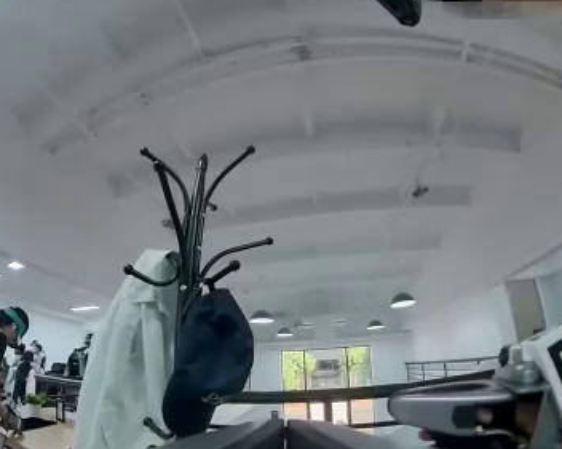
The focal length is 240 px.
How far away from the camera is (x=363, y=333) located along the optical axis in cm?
613.6

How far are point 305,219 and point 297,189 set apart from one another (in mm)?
692

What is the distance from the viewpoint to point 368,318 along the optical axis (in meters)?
6.20

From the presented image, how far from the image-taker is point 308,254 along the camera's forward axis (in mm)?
4885

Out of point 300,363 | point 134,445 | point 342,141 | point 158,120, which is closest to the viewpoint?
point 134,445

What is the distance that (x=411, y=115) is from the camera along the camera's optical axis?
259.7 cm

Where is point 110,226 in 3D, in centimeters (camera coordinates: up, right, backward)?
(11.5, -281.3, -362.2)

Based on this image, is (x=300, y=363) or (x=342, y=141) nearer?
(x=342, y=141)

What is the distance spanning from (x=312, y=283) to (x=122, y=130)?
15.425 feet

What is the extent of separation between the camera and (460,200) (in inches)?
143.21

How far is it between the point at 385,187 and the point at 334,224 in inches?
43.31

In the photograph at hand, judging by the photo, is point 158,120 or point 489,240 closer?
point 158,120

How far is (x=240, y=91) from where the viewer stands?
94.46 inches

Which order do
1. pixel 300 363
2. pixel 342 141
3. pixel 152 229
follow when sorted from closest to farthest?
pixel 342 141
pixel 152 229
pixel 300 363

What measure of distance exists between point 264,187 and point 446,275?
4.69m

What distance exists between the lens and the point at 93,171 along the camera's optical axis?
2822mm

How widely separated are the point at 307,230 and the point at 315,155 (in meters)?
1.62

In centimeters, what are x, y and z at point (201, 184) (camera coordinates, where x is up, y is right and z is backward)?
(11.3, -21.2, -65.8)

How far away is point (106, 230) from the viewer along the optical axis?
12.007 ft

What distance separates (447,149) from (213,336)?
360.9 cm

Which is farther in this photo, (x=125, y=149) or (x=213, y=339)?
(x=125, y=149)

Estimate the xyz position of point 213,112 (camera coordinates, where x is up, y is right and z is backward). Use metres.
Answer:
(1.216, -0.704, -2.574)

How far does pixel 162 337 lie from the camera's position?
0.48 m
